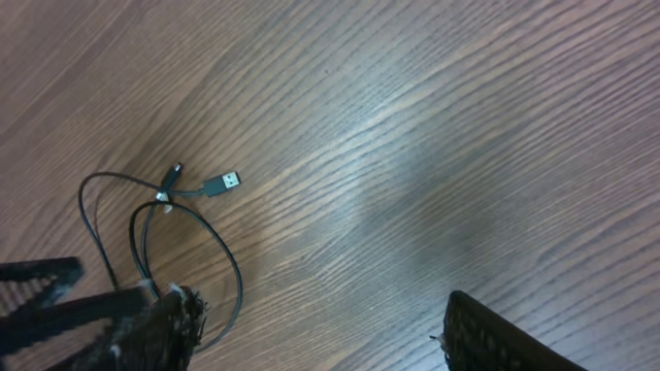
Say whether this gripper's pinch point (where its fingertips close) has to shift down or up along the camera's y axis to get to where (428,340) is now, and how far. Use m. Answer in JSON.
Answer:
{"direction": "down", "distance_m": 0.097}

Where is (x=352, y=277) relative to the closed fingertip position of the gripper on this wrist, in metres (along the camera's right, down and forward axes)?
(0.022, 0.046, 0.195)

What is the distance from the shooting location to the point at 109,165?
0.338 metres

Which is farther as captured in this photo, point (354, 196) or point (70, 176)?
point (70, 176)

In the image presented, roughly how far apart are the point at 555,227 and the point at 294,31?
262 mm

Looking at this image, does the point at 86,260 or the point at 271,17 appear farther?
the point at 86,260

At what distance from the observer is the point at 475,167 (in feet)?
0.858

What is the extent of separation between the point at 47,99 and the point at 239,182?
23.6 cm

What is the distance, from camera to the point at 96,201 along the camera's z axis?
0.345 m

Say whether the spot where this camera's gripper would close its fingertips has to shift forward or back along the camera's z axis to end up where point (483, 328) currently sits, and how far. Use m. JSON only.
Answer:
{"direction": "back", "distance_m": 0.022}

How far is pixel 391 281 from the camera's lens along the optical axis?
283 mm

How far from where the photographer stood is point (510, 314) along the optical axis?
0.864ft

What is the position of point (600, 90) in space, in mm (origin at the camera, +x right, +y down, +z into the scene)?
(197, -68, 239)

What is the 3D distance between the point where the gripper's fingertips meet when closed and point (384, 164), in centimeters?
19.5

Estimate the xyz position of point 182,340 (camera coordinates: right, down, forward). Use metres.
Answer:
(-0.034, 0.037, 0.079)

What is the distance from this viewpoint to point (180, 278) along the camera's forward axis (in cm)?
32.9

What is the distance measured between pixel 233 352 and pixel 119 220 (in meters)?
0.177

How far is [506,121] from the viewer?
25.4cm

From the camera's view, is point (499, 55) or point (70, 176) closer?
point (499, 55)

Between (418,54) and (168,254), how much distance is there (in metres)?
0.294

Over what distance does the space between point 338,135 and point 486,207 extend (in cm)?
13.2

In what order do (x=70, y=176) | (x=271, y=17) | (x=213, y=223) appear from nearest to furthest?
(x=271, y=17)
(x=213, y=223)
(x=70, y=176)

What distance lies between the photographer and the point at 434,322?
27.7 cm

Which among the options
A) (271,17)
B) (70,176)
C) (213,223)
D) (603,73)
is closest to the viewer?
(603,73)

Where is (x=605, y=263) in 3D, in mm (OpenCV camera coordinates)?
(207, 59, 246)

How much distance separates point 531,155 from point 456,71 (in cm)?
8.6

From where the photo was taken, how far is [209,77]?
30.7cm
